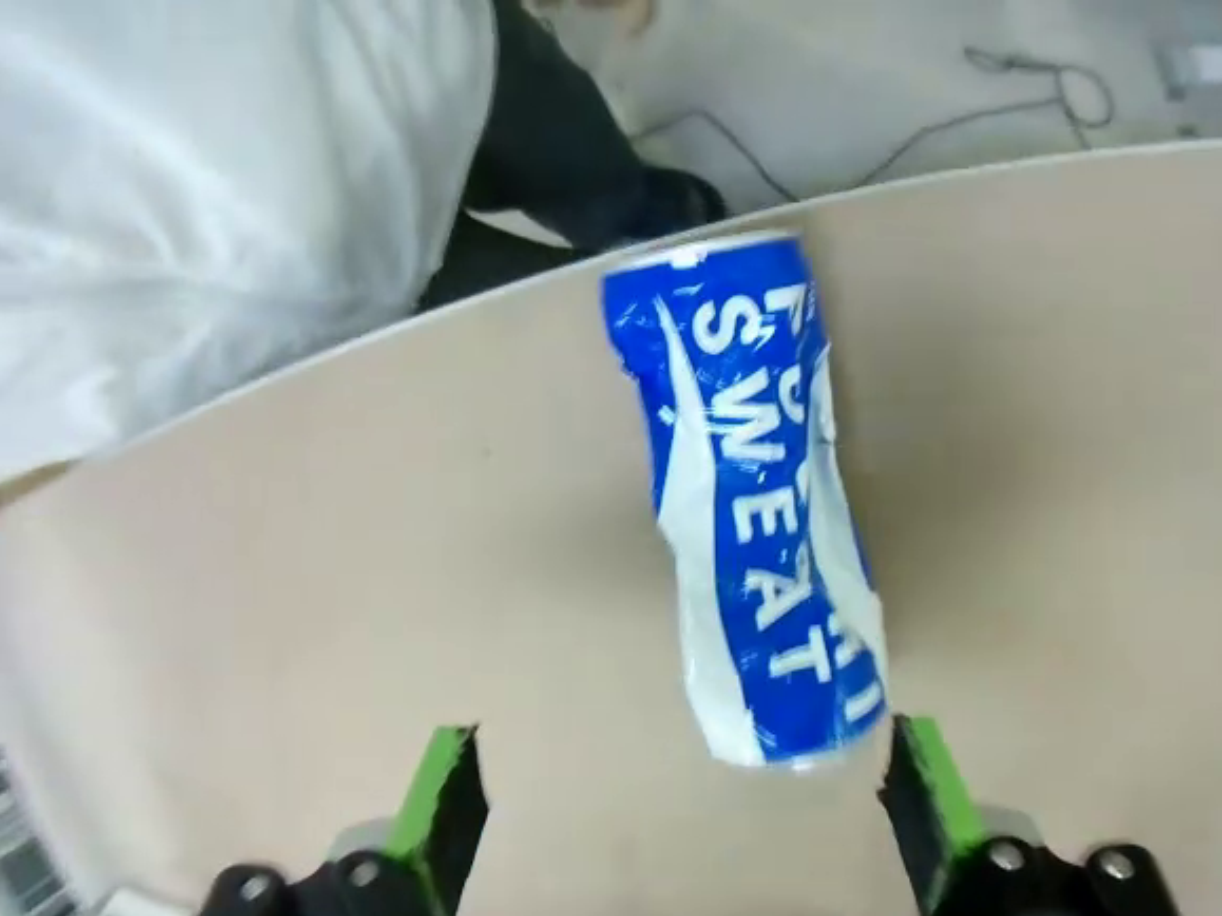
How long is the can at pixel x=718, y=332 please in cm?
12.9cm
Would a 9cm slot accommodate the can at pixel x=718, y=332 widthwise? (yes/no)
yes
Range to the can at pixel x=718, y=332 in cm?
16.6cm
